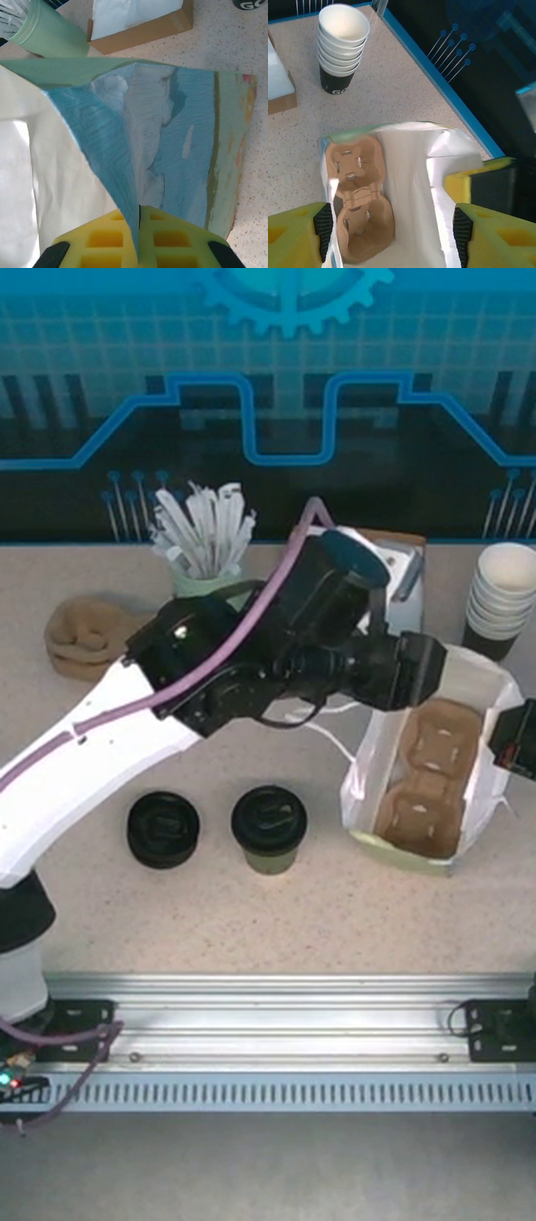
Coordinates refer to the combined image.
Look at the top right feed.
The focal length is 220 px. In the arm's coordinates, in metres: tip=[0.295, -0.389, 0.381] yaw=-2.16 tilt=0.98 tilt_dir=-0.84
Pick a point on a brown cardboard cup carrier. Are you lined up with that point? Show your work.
Brown cardboard cup carrier: pixel (358, 195)
Spot straight below the gripper: (323, 234)
Offset right in the picture ≈ 0.042 m
Offset up in the picture ≈ 0.058 m
Picture right, in the arm's axes = (cos(yaw), sin(yaw)) = (cos(-2.16), sin(-2.16)) = (-0.556, -0.831)
Picture up, in the arm's axes = (-sin(yaw), cos(yaw)) = (0.831, -0.556)
Move = offset right · picture right + offset up · picture up = 0.042 · (-0.556, -0.831) + 0.058 · (0.831, -0.556) = (0.025, -0.067) m
Goal = tip + move = (0.295, -0.389) + (0.025, -0.067) = (0.320, -0.456) m
Length of the move = √(0.025² + (-0.067)²) = 0.072 m
Lined up (within 0.02 m)? 0.072 ≥ 0.02, so no
